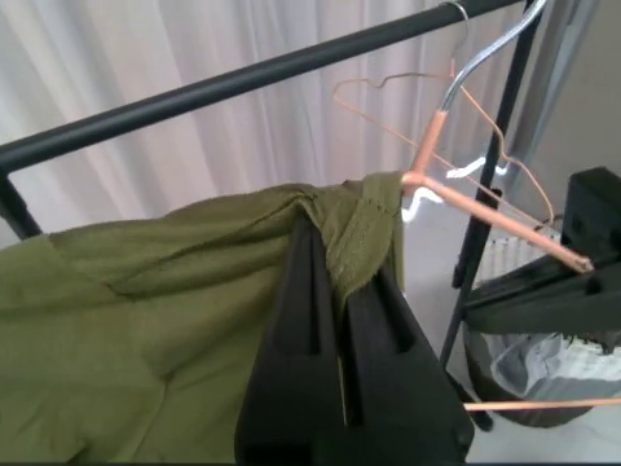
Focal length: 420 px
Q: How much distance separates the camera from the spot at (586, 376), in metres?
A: It's roughly 0.969 m from the lens.
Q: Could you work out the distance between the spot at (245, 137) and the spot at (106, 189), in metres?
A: Just about 0.418 m.
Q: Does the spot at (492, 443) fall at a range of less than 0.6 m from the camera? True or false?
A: false
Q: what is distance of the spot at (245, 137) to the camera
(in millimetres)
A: About 1244 mm.
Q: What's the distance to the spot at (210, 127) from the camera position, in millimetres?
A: Roughly 1152 mm.
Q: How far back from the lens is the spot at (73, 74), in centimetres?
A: Approximately 88.9 cm.
